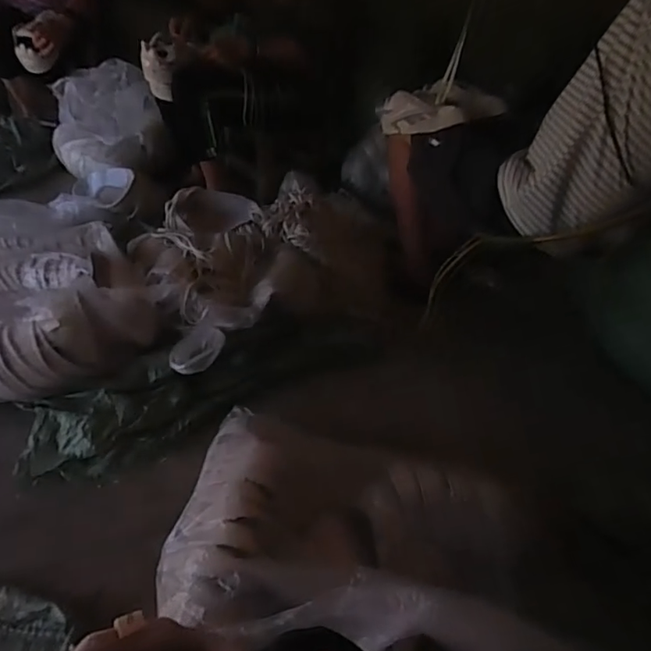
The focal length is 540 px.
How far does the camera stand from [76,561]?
2.883 feet

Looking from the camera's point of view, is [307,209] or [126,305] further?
[307,209]

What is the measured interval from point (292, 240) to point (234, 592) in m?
0.90

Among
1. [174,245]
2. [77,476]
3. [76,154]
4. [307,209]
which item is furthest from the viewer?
[76,154]

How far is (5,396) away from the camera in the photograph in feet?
3.38

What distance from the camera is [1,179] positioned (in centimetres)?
185.5

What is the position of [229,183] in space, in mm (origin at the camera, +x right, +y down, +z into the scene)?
(-347, -513, 1928)

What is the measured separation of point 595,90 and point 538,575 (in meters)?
0.94

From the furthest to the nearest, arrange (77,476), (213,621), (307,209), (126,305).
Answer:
(307,209) → (126,305) → (77,476) → (213,621)

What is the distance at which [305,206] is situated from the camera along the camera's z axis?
4.871 ft

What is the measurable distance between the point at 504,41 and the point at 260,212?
1346mm

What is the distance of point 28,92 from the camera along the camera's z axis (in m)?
2.10

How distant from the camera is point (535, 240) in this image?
1118 mm

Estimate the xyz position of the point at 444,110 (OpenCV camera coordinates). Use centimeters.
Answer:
(28.0, -50.6, 126.0)

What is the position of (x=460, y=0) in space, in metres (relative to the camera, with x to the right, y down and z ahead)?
(0.355, -0.853, 1.403)

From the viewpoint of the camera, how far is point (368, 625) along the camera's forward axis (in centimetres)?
59.4

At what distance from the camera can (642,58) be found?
867 mm

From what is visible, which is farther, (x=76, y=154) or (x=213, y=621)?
(x=76, y=154)

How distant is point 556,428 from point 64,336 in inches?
39.09

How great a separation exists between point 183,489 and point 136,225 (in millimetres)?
989

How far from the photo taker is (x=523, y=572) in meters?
1.13

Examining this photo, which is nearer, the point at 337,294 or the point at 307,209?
the point at 337,294

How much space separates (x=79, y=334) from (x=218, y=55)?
2.940 feet
